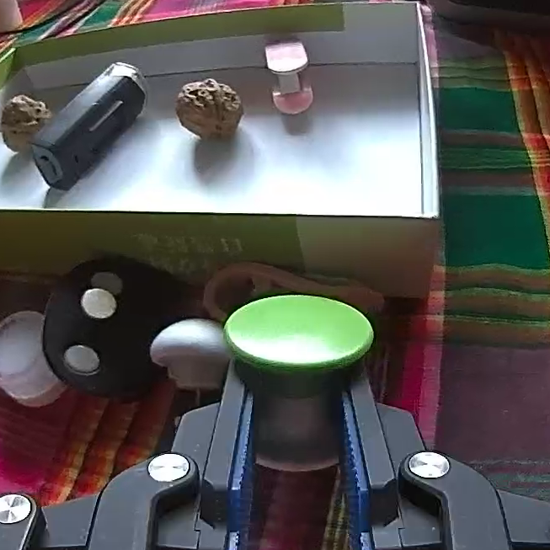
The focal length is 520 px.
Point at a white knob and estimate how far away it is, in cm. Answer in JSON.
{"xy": [189, 342], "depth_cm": 13.2}
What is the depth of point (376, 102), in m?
0.23
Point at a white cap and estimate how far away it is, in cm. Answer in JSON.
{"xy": [23, 359], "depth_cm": 14.1}
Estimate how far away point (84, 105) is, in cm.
21.7
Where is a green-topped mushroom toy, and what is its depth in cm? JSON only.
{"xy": [299, 333], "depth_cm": 11.4}
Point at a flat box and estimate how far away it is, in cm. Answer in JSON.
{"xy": [362, 253], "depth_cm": 14.3}
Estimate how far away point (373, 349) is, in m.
0.15
